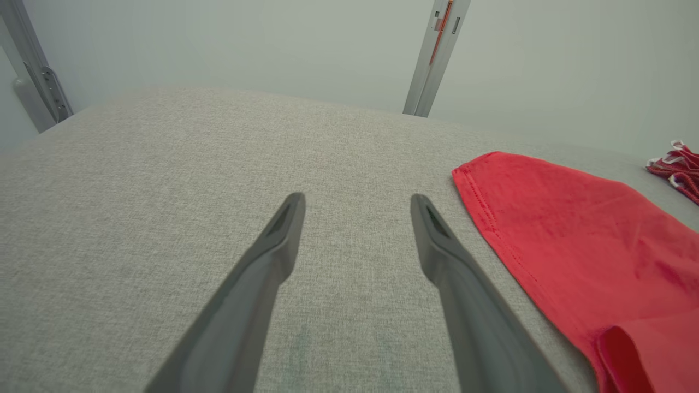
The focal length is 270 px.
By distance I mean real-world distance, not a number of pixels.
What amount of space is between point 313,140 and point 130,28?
2.180 ft

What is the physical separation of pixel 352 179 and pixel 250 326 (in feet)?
0.662

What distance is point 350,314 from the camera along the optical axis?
0.165 metres

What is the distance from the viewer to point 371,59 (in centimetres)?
65.2

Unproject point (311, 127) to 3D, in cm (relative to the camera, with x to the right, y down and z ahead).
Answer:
(-4.5, -7.4, 32.8)

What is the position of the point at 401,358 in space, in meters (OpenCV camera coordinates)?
(0.031, 0.100, 0.152)

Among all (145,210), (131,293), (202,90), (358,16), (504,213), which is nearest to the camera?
(131,293)

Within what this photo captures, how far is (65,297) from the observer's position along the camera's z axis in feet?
0.479

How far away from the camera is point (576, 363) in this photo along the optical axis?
16.1 centimetres

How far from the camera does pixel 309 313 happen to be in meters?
0.162

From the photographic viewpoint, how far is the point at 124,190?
8.31 inches

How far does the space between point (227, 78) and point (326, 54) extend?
0.270m

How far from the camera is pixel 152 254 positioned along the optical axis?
0.173m

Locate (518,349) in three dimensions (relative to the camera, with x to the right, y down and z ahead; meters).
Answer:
(0.036, 0.034, 0.054)

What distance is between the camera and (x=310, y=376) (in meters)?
0.140

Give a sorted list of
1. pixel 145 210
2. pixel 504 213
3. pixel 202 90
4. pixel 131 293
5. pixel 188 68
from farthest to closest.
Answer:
1. pixel 188 68
2. pixel 202 90
3. pixel 504 213
4. pixel 145 210
5. pixel 131 293

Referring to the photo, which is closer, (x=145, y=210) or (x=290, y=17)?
(x=145, y=210)

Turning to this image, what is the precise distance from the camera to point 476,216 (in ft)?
0.781

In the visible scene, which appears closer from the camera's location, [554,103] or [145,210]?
[145,210]

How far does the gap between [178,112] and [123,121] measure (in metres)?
0.058

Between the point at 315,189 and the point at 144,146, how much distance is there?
18.0cm

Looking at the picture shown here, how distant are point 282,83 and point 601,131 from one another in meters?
0.929

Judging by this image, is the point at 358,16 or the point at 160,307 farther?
the point at 358,16
